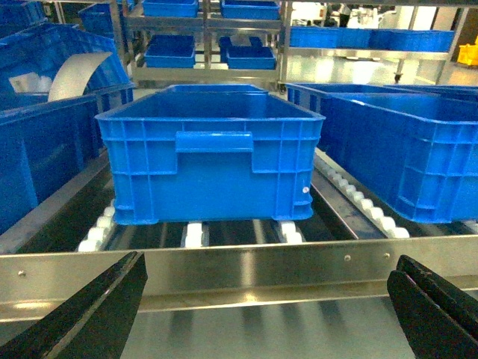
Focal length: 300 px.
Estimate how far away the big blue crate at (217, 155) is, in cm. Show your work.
Real size ≈ 30.0 cm
Endpoints: (109, 159), (312, 153)
Size in the image = sqrt((312 - 109)^2 + (159 - 153)^2) = 203 px
Depth = focal length * real size / size in the image = 300 * 30.0 / 203 = 44.3 cm
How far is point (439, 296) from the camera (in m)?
0.08
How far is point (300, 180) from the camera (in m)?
0.47
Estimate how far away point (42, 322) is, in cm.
7.6
